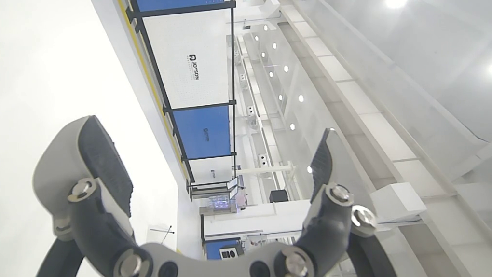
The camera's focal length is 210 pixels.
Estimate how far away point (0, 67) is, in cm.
21.6
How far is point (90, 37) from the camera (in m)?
0.391
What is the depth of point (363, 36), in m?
4.601
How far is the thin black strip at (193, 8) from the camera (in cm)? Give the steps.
Actual size ~ 105.0 cm
Opposite edges: (133, 15), (235, 4)
Apparent size = sqrt((235 - 133)**2 + (15 - 4)**2) = 103 px
Depth = focal length * actual size / apparent size = 210 * 105.0 / 103 = 214.1 cm
